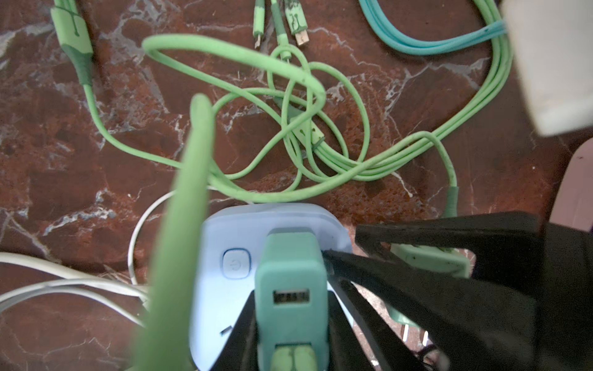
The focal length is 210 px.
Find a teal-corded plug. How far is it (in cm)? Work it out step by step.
Pixel: (291, 275)
Opposite edges: (255, 302), (327, 300)
Apparent size = √((327 − 255)² + (302 − 300)²) = 72 px
Actual size ≈ 2.5 cm
Distance = focal length × actual size ÷ apparent size = 210 × 2.5 ÷ 72 = 7.3 cm
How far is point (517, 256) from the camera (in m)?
0.081
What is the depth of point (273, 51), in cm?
13.4
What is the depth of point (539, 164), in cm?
14.6
